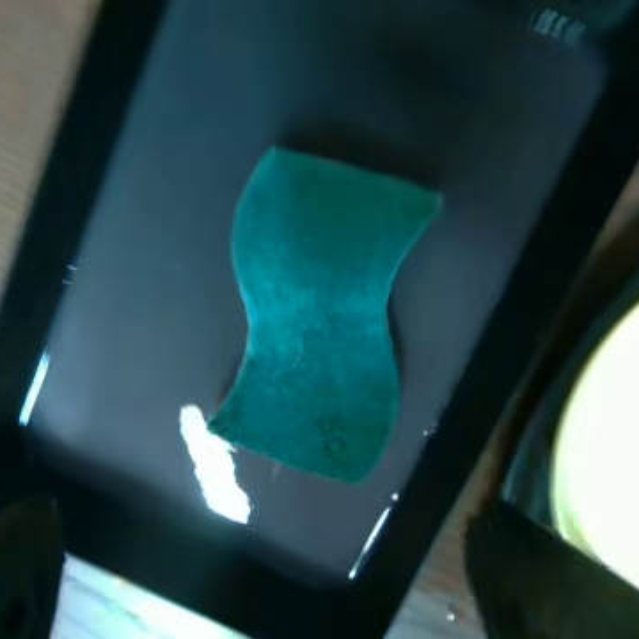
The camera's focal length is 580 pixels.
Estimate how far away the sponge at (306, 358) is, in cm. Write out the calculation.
True size: about 11.5 cm
Opposite edges: (284, 464), (347, 165)
Size in the image = sqrt((347 - 284)^2 + (464 - 165)^2) = 306 px
Distance from the camera = focal length * true size / size in the image = 580 * 11.5 / 306 = 21.8 cm
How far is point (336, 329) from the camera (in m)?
0.217
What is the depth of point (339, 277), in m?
0.213
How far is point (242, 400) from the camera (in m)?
0.226
